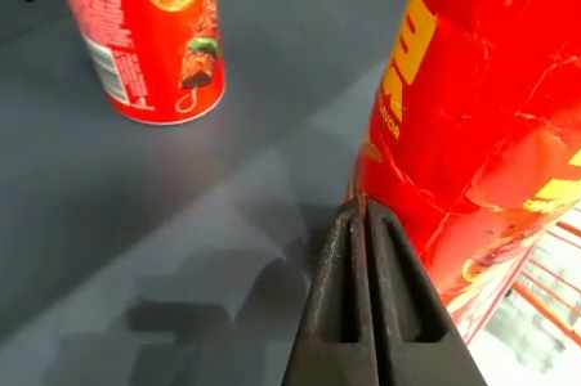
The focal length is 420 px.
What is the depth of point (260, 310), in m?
0.184
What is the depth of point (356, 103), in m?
0.258
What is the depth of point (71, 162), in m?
0.209
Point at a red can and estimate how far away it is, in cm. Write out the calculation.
Location: (151, 37)
Edge pixels: (94, 62), (222, 62)
Apparent span = 222 - 94 = 128 px
Physical span ~ 6.1 cm
Distance = focal length * physical span / apparent span = 420 * 6.1 / 128 = 20.0 cm
